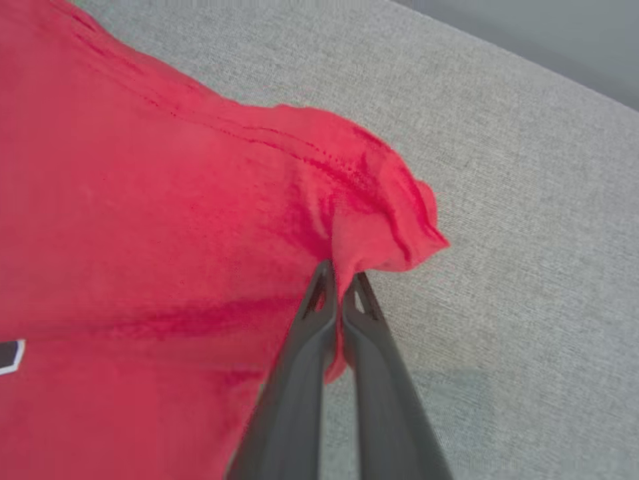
How far into the scene is the point at x=284, y=152, counting from the camera? [inches]
5.7 in
Q: distance between the point at x=199, y=328 and the point at x=574, y=412? [inches]
7.0 in
The point at x=199, y=328 nearer to the lens than the point at x=468, y=167? True or false?
true
Estimate how far the point at x=97, y=49 lies from the point at x=284, y=152 in the physical scene. [inches]
4.1 in
Along the viewing direction, how far away is the point at x=97, y=49? [inches]
6.0 in
the depth at the point at x=275, y=171? [inches]
5.7 in
How far does the point at x=574, y=412 lie from the point of view of this shot? [inches]
5.9 in
